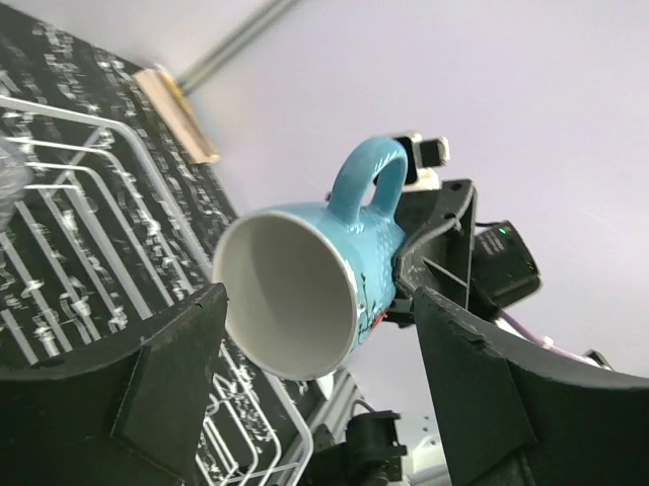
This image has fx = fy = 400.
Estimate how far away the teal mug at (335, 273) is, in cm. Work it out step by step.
Real size ≈ 6.5 cm
Opposite edges: (293, 204), (370, 330)
Size in pixels = √((370 − 293)² + (330 − 204)²) = 148 px
Distance from the camera = focal length × real size / size in pixels = 400 × 6.5 / 148 = 17.6 cm
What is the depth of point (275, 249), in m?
0.182
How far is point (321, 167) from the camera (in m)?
0.836
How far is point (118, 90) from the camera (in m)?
0.667
